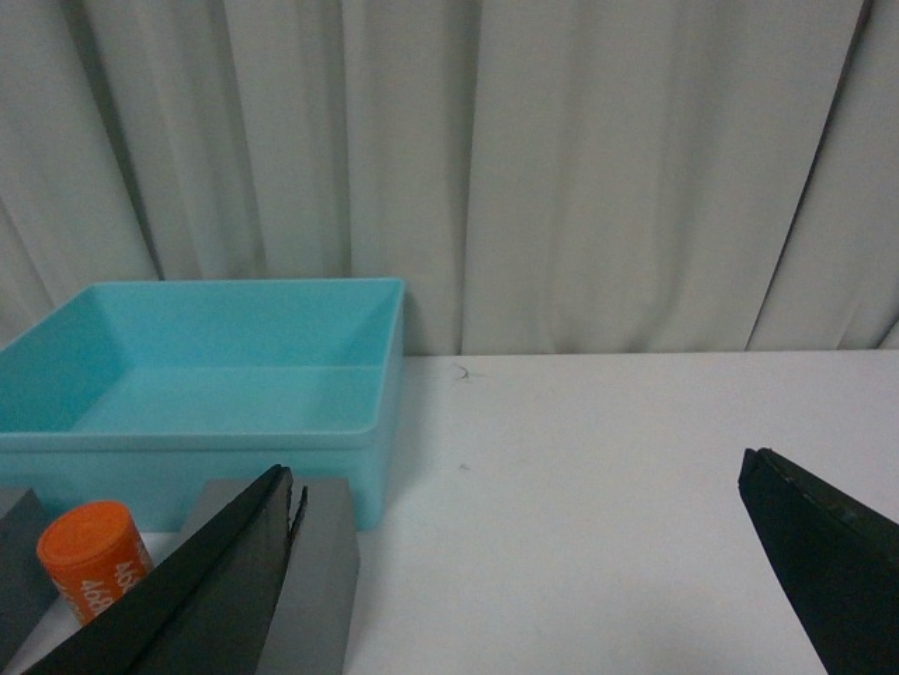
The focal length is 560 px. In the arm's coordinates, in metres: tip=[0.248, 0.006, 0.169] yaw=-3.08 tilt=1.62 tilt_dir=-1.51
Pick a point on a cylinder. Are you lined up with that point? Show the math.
Cylinder: pixel (94, 558)
Where the gripper would land, going straight down: below the image
Offset right in the image ≈ -0.208 m
Offset up in the image ≈ 0.136 m
Image right, in the arm's axes = (cos(yaw), sin(yaw)) = (cos(-3.08), sin(-3.08)) = (-0.998, -0.062)
Image up, in the arm's axes = (-sin(yaw), cos(yaw)) = (0.062, -0.998)
Move = offset right × image right + offset up × image up = -0.208 × (-0.998, -0.062) + 0.136 × (0.062, -0.998) = (0.216, -0.123) m
Goal = tip + move = (0.248, 0.006) + (0.216, -0.123) = (0.464, -0.117) m
Distance to move = √(0.216² + (-0.123)²) = 0.249 m
Lined up (within 0.02 m)? 0.249 ≥ 0.02, so no
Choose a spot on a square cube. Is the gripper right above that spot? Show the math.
Square cube: pixel (322, 561)
Where the gripper would land, going straight down: below the image
Offset right in the image ≈ -0.079 m
Offset up in the image ≈ 0.130 m
Image right, in the arm's axes = (cos(yaw), sin(yaw)) = (cos(-3.08), sin(-3.08)) = (-0.998, -0.062)
Image up, in the arm's axes = (-sin(yaw), cos(yaw)) = (0.062, -0.998)
Move = offset right × image right + offset up × image up = -0.079 × (-0.998, -0.062) + 0.130 × (0.062, -0.998) = (0.087, -0.125) m
Goal = tip + move = (0.248, 0.006) + (0.087, -0.125) = (0.335, -0.119) m
Distance to move = √(0.087² + (-0.125)²) = 0.152 m
Lined up (within 0.02 m)? 0.152 ≥ 0.02, so no
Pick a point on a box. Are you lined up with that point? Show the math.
Box: pixel (197, 471)
Where the gripper would land, going straight down: below the image
Offset right in the image ≈ -0.183 m
Offset up in the image ≈ 0.214 m
Image right, in the arm's axes = (cos(yaw), sin(yaw)) = (cos(-3.08), sin(-3.08)) = (-0.998, -0.062)
Image up, in the arm's axes = (-sin(yaw), cos(yaw)) = (0.062, -0.998)
Move = offset right × image right + offset up × image up = -0.183 × (-0.998, -0.062) + 0.214 × (0.062, -0.998) = (0.196, -0.202) m
Goal = tip + move = (0.248, 0.006) + (0.196, -0.202) = (0.444, -0.196) m
Distance to move = √(0.196² + (-0.202)²) = 0.281 m
Lined up (within 0.02 m)? 0.281 ≥ 0.02, so no
